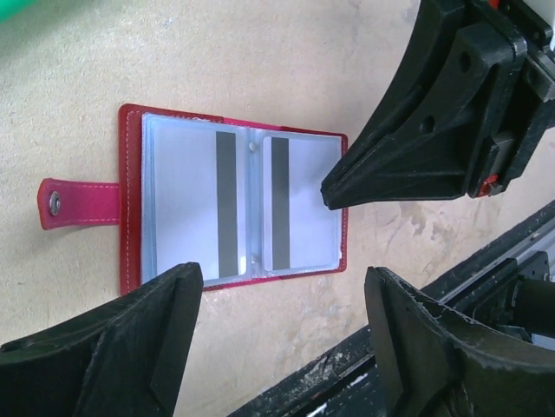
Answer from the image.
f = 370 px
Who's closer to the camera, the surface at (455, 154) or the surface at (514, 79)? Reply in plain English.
The surface at (514, 79), I think.
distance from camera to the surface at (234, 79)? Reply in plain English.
About 237 mm from the camera.
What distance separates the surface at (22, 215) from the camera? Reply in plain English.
About 179 mm.
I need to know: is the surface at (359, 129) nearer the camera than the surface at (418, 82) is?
no
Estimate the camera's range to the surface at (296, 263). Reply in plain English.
Maybe 250 mm.
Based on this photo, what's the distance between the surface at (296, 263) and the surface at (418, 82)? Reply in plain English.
Close to 135 mm.
